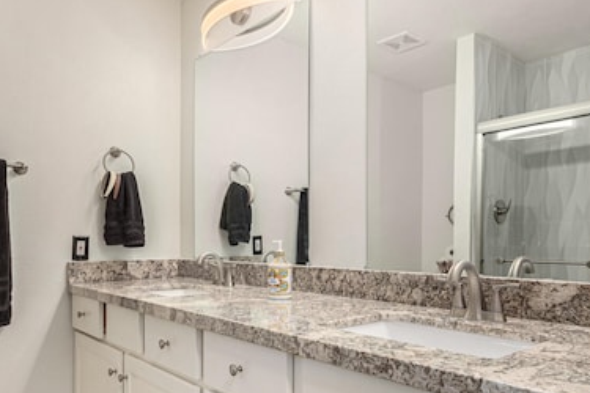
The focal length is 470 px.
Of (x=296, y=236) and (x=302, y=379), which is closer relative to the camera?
(x=302, y=379)

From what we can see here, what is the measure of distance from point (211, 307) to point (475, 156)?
0.87 meters

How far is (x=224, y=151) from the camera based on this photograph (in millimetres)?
2283

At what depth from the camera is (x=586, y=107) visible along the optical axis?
110cm

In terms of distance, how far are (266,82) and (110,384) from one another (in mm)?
1377

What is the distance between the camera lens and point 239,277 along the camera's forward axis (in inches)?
80.9

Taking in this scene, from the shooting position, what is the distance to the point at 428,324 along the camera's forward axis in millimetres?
1164

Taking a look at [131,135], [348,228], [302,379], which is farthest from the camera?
[131,135]

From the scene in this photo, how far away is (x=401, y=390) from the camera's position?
29.4 inches

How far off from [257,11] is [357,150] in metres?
0.85

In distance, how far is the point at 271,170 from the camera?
2.01 meters

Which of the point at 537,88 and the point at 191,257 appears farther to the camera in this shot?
the point at 191,257

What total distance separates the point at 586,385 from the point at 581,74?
806mm

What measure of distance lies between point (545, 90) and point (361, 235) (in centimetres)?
72

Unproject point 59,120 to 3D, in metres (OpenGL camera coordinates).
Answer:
(-1.05, 0.33, -2.18)

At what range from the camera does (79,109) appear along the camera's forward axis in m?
2.24

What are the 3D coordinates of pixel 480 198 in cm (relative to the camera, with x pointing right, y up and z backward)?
(51, -1, -128)

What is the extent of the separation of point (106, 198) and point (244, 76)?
873mm

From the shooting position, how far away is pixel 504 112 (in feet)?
4.08

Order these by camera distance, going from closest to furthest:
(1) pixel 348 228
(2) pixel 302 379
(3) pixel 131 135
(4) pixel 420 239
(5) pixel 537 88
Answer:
1. (2) pixel 302 379
2. (5) pixel 537 88
3. (4) pixel 420 239
4. (1) pixel 348 228
5. (3) pixel 131 135

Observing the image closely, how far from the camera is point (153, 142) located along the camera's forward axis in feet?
8.14

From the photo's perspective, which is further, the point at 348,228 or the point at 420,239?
the point at 348,228

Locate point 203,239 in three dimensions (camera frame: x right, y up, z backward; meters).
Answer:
(-0.45, -0.22, -2.33)
